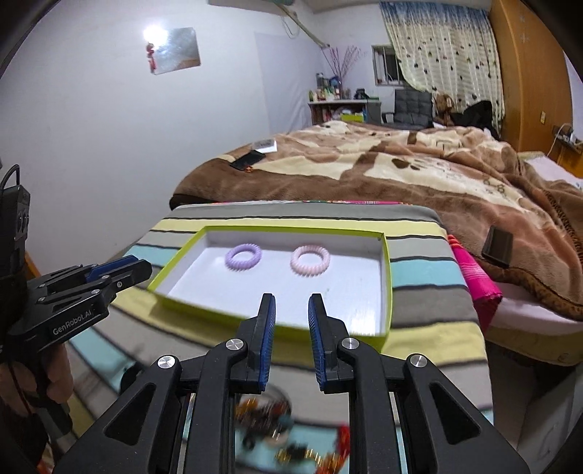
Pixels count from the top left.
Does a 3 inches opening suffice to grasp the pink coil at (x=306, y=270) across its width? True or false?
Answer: true
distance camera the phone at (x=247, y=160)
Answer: 90.5 centimetres
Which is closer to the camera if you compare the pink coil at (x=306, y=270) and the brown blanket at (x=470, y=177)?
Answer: the pink coil
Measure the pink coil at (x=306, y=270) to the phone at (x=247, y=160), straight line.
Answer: 77.0 centimetres
